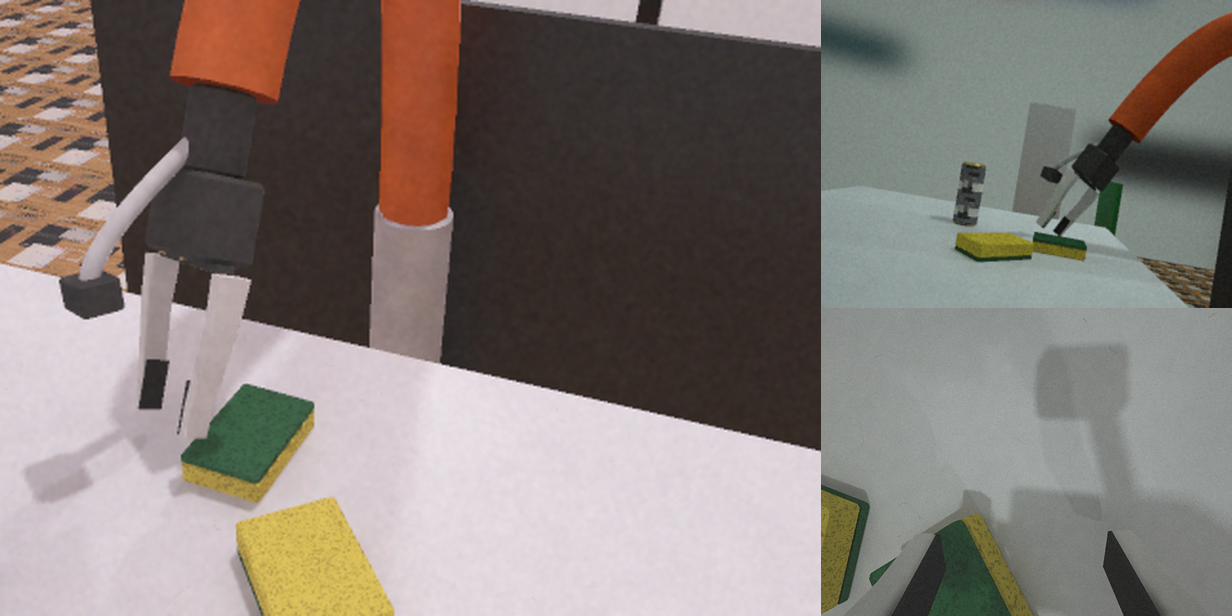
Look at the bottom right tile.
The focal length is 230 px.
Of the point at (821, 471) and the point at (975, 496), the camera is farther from the point at (821, 471).
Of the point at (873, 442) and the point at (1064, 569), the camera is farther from the point at (873, 442).
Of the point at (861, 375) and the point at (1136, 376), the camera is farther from the point at (861, 375).
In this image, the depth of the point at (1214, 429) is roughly 0.104 metres.
